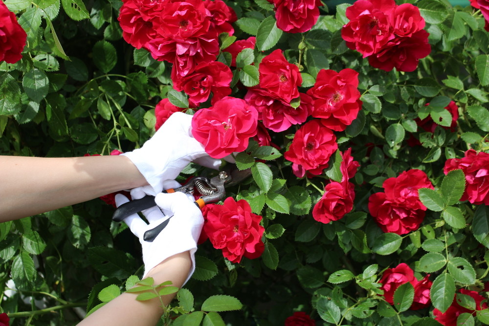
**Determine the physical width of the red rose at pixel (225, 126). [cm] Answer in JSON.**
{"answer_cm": 8.4}

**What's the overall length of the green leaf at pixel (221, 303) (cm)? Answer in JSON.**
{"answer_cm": 4.6}

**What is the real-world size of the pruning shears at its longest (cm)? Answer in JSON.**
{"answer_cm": 19.5}

